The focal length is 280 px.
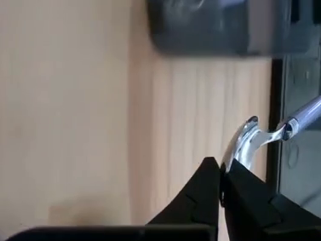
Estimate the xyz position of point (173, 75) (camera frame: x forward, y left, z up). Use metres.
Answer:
(0.278, -0.014, 0.045)

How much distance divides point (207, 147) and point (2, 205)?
0.688 feet

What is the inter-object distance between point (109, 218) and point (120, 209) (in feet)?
0.04

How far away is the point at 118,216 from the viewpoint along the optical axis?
0.800 ft

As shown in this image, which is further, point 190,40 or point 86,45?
point 190,40

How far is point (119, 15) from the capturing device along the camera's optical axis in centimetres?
23.2

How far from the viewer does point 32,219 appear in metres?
0.20

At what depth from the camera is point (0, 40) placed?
0.18 metres

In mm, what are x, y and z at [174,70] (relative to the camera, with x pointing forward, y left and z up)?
(279, -15, 50)

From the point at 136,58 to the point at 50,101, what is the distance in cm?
8.3

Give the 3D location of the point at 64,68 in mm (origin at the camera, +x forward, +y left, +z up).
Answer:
(205, 66, 37)

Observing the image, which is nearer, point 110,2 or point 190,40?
point 110,2

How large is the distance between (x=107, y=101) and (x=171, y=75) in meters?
0.08

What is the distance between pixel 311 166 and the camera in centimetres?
273.6

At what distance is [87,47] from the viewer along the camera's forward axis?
21.5 cm

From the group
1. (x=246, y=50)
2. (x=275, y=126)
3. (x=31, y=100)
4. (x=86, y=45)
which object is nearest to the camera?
(x=31, y=100)

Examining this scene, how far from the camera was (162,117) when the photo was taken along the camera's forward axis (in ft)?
0.90

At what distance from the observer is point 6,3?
0.18m

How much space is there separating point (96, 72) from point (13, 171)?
89 mm

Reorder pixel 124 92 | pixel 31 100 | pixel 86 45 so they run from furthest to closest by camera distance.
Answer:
pixel 124 92 → pixel 86 45 → pixel 31 100

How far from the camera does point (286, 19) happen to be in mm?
327

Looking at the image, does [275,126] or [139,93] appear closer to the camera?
[139,93]

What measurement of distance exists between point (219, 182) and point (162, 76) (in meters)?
0.20
